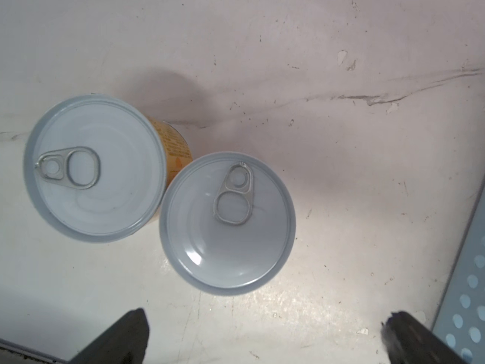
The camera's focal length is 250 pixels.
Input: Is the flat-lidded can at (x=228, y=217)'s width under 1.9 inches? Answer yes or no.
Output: no
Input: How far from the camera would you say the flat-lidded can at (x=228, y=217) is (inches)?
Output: 5.4 inches
